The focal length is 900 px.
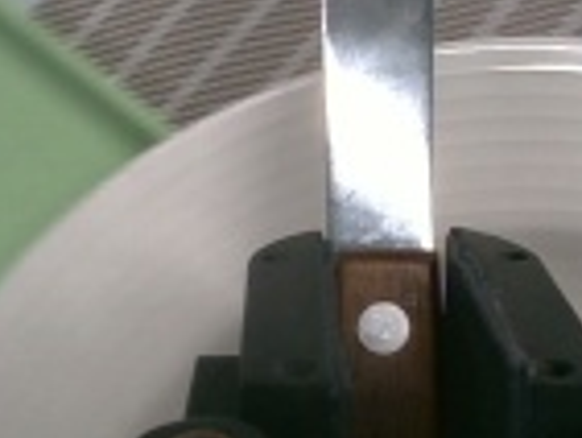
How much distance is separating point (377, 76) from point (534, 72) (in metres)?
0.057

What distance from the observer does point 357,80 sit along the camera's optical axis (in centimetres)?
9.9

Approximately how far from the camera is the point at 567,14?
186mm

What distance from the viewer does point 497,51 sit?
147 millimetres

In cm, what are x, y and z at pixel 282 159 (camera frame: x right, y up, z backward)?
(-0.1, 1.0, -14.6)

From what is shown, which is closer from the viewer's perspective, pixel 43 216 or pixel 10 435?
pixel 10 435

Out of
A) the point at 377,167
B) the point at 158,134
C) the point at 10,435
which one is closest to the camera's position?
the point at 377,167

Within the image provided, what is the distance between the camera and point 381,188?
9.8 cm

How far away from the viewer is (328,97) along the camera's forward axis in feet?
0.325

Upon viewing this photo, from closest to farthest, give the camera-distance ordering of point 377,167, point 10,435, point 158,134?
point 377,167 < point 10,435 < point 158,134

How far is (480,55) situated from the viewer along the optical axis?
14.7cm

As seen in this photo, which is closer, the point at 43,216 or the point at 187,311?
the point at 187,311

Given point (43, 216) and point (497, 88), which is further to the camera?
point (43, 216)

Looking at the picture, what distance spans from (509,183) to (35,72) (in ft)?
0.326

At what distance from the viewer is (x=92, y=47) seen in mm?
188

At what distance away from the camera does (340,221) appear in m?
0.097

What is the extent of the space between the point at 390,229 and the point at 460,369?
0.057ft

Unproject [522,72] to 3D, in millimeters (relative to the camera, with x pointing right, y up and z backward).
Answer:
(38, 24, -146)

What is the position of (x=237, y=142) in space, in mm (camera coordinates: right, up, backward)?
(-9, 12, -146)

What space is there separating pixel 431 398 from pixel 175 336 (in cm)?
5.9

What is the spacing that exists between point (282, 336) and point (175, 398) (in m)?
0.063

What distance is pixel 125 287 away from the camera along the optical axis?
142 mm
